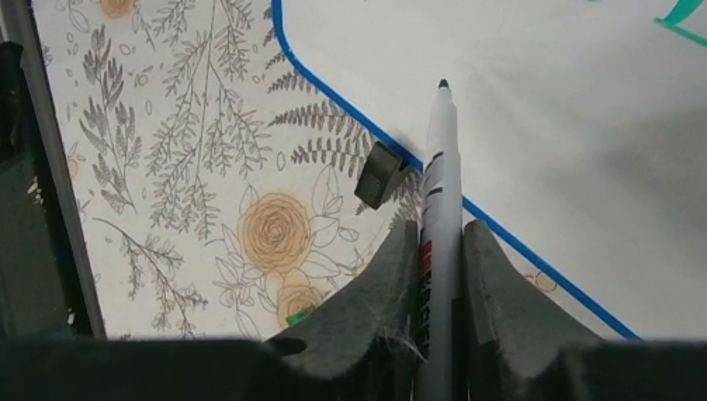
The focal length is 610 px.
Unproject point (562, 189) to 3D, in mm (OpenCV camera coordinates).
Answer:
(72, -4, 203)

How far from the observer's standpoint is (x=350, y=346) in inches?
3.10

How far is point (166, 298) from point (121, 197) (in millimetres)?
63

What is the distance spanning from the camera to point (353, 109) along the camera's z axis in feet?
0.851

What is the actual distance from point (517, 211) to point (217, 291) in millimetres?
168

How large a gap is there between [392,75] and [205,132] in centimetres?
14.3

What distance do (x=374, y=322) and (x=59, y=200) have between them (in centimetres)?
33.3

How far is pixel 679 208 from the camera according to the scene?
174mm

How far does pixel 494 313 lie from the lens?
0.089 metres

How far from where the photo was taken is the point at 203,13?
0.341m

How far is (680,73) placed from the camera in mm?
145

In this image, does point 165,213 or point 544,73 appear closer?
point 544,73

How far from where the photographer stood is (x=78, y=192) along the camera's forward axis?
1.208 feet

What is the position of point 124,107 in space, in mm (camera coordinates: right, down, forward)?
(-126, -53, 359)

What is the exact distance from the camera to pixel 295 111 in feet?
1.026

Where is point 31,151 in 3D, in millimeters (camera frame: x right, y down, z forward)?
(-186, -30, 383)

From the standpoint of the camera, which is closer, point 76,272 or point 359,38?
point 359,38

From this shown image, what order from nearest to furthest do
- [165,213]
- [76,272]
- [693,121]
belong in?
[693,121], [165,213], [76,272]

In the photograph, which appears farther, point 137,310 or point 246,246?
point 137,310

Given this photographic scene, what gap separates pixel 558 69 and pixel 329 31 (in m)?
0.098

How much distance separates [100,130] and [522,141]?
25.8 cm

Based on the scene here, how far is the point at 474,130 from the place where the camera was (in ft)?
0.704

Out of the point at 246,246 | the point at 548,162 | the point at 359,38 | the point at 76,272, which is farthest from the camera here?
the point at 76,272
